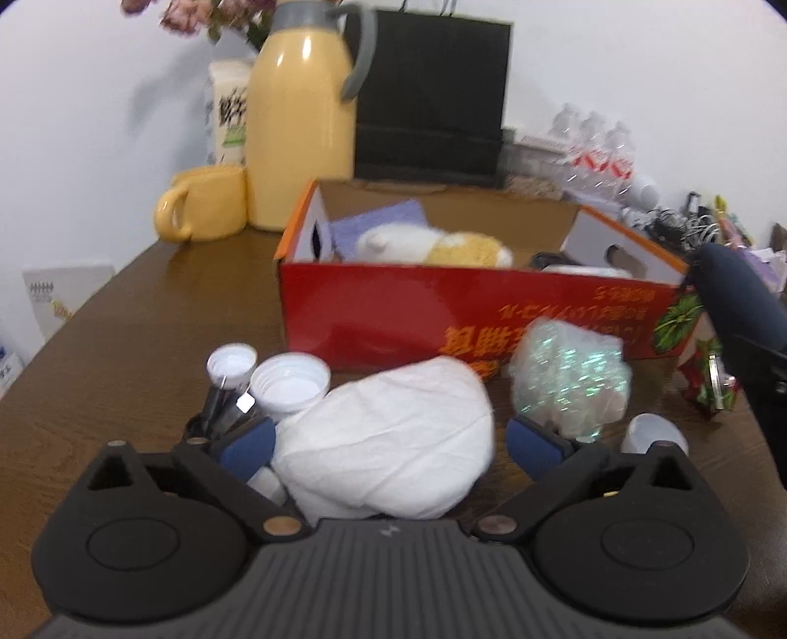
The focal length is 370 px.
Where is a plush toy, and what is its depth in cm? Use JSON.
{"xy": [386, 243], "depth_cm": 26.3}
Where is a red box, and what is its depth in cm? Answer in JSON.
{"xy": [359, 316], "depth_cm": 18.8}
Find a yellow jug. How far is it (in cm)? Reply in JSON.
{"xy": [304, 85], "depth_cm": 32.9}
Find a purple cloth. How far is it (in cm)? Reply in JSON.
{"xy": [348, 229], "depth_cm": 37.3}
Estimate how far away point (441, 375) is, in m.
0.17
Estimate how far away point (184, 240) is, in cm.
36.9
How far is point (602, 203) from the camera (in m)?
0.53
